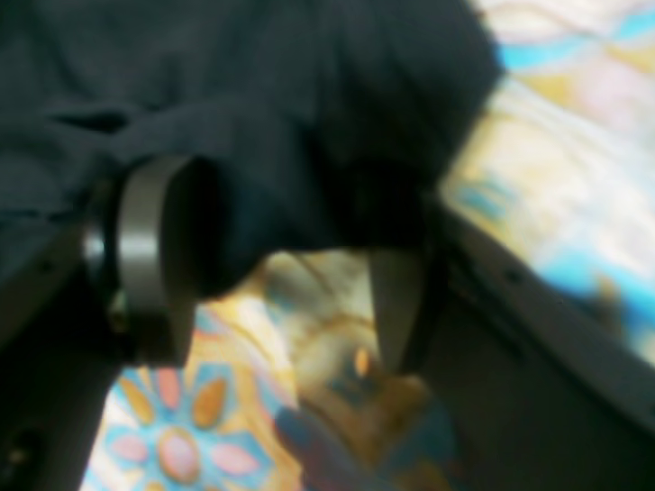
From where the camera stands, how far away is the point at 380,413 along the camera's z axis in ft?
0.397

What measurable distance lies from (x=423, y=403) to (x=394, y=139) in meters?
0.060

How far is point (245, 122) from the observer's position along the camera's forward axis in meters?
0.116

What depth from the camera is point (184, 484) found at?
0.487 ft

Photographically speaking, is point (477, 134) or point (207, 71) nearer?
point (477, 134)

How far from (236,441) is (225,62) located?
0.103 m

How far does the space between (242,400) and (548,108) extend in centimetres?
10.3

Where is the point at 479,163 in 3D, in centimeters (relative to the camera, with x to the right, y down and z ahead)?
(3.1, -1.7, 10.4)

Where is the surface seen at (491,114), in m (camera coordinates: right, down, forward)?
(0.033, -0.027, 0.104)

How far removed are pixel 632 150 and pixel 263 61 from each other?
79 millimetres

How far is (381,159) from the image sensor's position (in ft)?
0.348

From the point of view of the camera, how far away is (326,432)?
5.01 inches

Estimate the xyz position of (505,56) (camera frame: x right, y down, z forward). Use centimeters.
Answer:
(3.5, -3.8, 10.2)

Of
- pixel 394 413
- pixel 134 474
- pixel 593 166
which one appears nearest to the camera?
pixel 593 166

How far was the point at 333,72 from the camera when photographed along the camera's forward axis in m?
0.109

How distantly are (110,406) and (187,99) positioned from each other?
0.103 meters

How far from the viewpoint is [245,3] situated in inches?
4.64

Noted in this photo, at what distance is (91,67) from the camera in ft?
0.451

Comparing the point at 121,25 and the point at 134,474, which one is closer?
the point at 121,25

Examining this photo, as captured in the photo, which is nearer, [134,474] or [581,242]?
[581,242]

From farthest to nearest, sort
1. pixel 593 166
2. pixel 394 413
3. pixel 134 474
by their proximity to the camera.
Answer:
1. pixel 134 474
2. pixel 394 413
3. pixel 593 166

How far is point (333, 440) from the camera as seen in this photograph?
0.415 feet

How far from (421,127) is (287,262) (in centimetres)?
4.3
